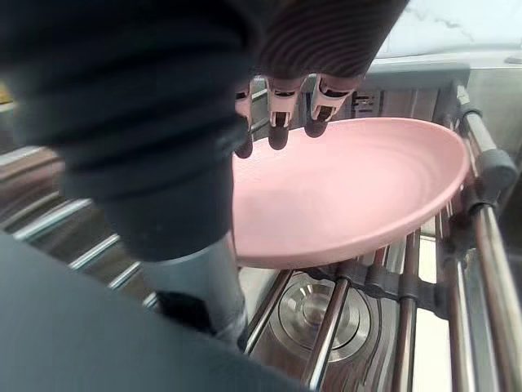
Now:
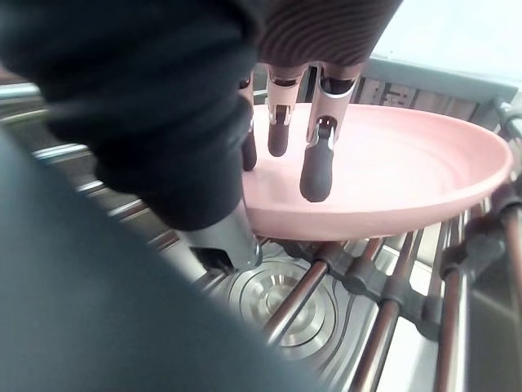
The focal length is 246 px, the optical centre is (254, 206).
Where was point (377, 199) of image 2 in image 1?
[357, 204]
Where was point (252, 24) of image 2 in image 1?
on the gripper
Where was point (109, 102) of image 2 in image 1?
on the gripper
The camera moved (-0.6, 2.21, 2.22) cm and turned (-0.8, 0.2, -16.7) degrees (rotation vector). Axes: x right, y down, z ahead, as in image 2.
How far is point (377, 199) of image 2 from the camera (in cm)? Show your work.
In image 1: (357, 204)
Lens distortion: small
Corrected for the turn = (357, 204) rotated by (0.8, -0.2, 16.7) degrees = (353, 230)
Disparity in y = 230 − 199 = 31 px
Pixels from centre = 230 − 206 = 24 px
Depth = (focal length × move down − pixels from centre × move ahead) / disparity = (246 × 2.21 − 24 × 2.22) / 31 = (543.66 − 53.28) / 31 = 490.38 / 31 = 15.8 cm
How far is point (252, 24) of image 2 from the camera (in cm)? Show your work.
In image 1: it moves with the camera, so can't triangulate
Depth by eye ≈ 4.0 cm
